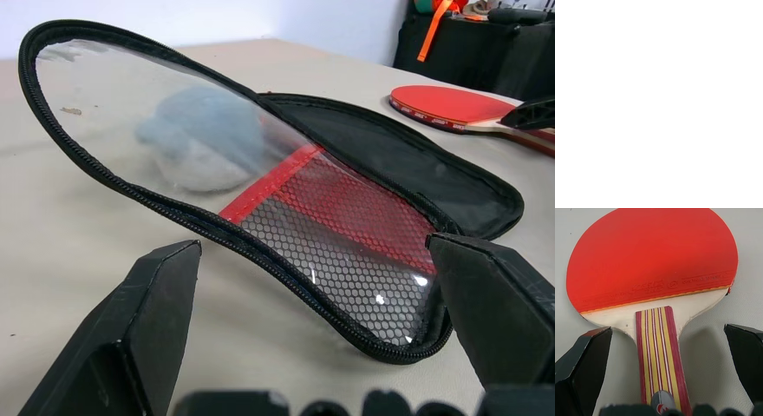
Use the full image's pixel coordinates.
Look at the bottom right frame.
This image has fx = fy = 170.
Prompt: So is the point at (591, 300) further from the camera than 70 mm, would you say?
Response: Yes.

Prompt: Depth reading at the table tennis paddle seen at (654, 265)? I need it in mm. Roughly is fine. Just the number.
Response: 132

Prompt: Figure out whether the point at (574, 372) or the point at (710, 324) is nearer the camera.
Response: point at (574, 372)

